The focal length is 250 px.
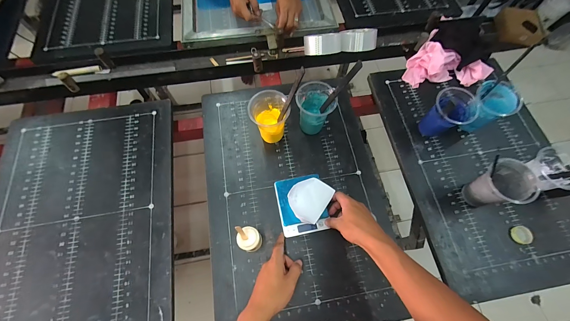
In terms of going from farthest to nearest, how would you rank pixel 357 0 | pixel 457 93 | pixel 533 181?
pixel 357 0 → pixel 457 93 → pixel 533 181

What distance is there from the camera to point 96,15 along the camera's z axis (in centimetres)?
75.2

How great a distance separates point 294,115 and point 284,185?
0.628 feet

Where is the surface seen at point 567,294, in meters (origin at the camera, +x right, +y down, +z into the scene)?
(1.280, 0.606, 1.129)

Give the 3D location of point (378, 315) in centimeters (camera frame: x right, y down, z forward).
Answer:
(18.1, 29.9, 48.1)

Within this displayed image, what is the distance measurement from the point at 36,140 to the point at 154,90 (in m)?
0.939

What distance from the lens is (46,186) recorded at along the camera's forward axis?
0.563m

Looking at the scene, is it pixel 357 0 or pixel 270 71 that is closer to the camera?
pixel 270 71

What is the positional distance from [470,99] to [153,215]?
74.4 cm

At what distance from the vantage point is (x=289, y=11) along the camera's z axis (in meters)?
0.686

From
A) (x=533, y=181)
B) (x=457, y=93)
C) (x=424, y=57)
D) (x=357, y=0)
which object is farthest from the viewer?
(x=357, y=0)

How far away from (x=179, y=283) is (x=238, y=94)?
98.0 centimetres

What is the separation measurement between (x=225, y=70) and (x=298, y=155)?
1.023 feet

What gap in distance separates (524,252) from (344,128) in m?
0.458

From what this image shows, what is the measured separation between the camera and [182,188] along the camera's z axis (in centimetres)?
136.5

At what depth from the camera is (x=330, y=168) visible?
0.602 m

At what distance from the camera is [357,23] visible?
802 millimetres

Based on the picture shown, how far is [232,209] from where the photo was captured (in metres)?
0.562

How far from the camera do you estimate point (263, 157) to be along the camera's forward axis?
611mm

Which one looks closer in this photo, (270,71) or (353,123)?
(353,123)

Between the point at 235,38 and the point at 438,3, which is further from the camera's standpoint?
the point at 438,3

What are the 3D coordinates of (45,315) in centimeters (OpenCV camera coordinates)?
(-45.5, 29.5, 47.5)

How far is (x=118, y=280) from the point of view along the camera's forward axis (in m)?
0.501
